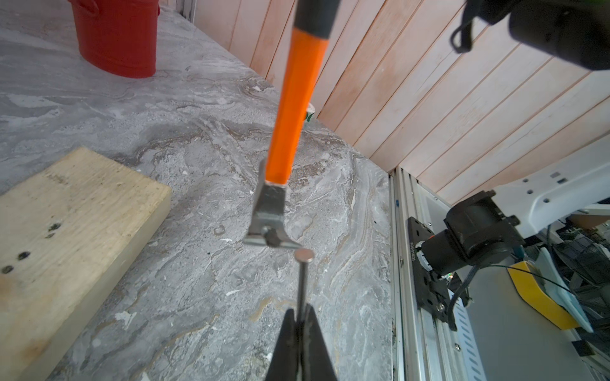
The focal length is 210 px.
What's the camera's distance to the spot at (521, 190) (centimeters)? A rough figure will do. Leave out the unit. 30
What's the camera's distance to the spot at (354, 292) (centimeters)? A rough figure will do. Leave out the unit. 28
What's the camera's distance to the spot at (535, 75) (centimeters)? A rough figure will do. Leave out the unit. 45
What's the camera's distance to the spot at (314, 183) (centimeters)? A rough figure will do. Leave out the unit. 38
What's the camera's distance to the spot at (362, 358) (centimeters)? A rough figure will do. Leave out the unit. 24
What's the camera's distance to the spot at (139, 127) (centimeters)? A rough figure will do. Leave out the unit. 27
